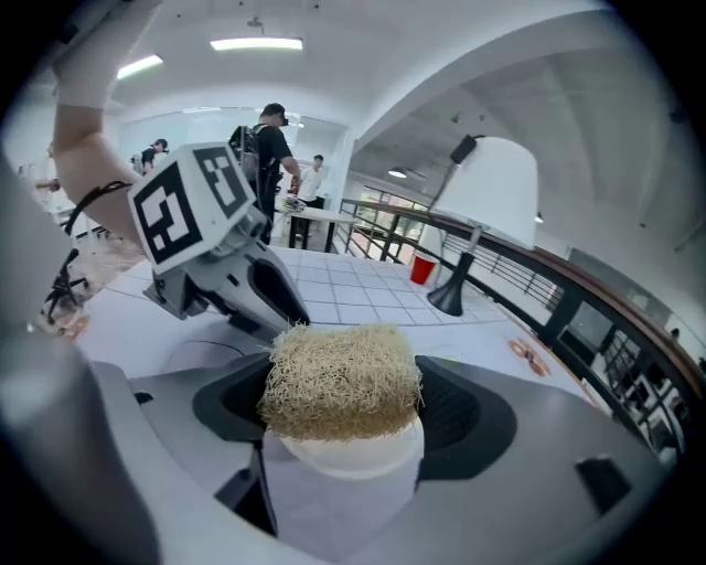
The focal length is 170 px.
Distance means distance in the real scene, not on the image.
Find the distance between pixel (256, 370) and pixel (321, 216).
56.1 inches
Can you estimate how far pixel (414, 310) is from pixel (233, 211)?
12.8 inches
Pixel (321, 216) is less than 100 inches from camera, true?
Yep
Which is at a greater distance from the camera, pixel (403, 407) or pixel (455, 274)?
Pixel (455, 274)
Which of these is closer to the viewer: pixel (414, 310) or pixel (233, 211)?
Pixel (233, 211)
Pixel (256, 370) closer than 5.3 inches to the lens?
Yep
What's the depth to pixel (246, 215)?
4.9 inches
